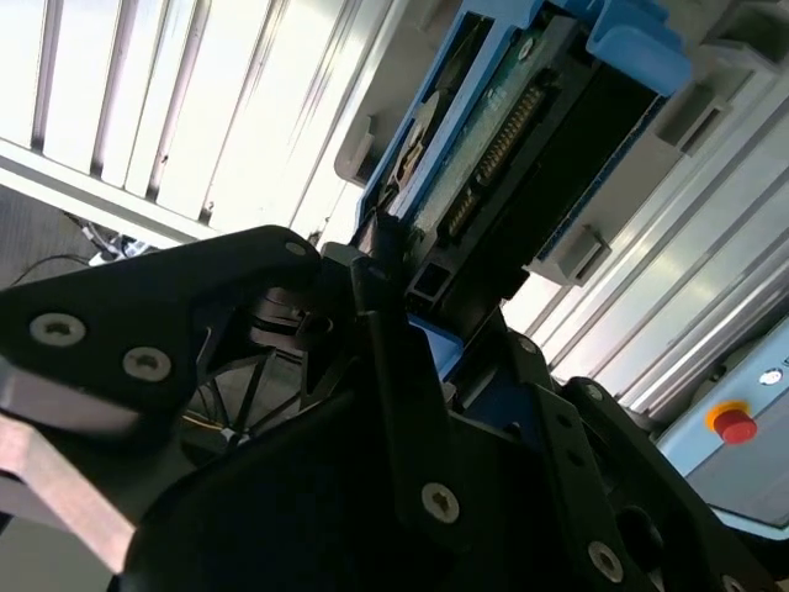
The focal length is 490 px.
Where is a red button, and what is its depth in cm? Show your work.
Location: (735, 428)
Edges: (723, 439), (747, 415)
Size in the image = √((747 − 723)² + (439 − 415)²) = 34 px
Actual size ≈ 2.8 cm
Distance from the camera = focal length × actual size / size in the image = 490 × 2.8 / 34 = 40.4 cm
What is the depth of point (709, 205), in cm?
35.9
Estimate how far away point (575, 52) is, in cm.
9.5
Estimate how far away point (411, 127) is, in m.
0.18
